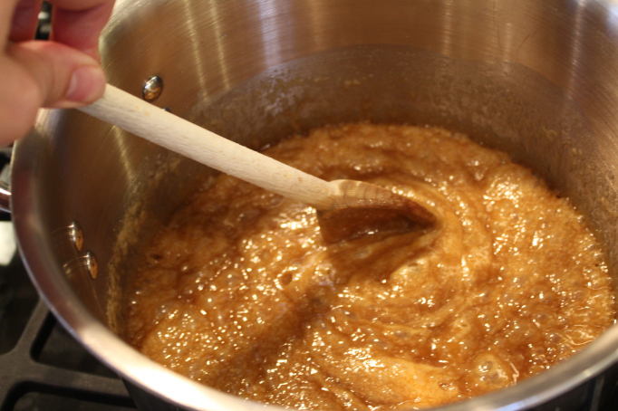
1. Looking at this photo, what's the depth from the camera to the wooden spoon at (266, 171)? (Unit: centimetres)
Around 44 cm.
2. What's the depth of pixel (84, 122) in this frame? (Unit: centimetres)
Around 44 cm.
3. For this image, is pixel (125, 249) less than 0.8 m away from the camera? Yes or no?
Yes.
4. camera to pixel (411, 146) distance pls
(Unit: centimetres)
Around 58 cm.
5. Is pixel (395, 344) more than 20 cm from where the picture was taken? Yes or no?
Yes.
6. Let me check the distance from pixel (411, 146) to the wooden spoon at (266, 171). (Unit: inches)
Around 7 in.
